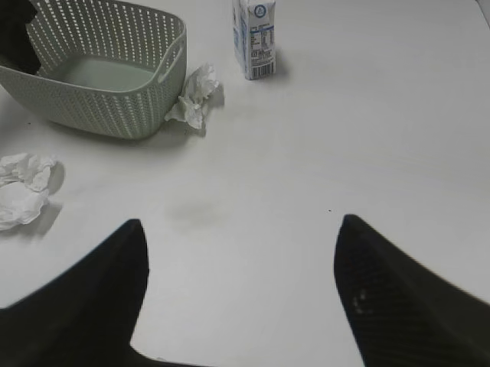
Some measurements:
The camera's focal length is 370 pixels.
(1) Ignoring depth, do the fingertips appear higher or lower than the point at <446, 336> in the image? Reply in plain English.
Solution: The fingertips are higher in the image.
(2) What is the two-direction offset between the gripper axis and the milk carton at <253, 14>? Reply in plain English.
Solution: In the end effector's frame, pointing the fingers straight at the milk carton at <253, 14> calls for a shift of 1.9cm to the right and 5.6cm up.
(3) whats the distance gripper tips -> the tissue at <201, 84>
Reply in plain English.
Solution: The gap between the jaw tips and the tissue at <201, 84> is about 37.0cm.
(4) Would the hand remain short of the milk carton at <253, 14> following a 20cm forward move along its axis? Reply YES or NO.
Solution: YES
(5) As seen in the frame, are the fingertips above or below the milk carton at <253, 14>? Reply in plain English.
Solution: The fingertips appear below the milk carton at <253, 14> in the frame.
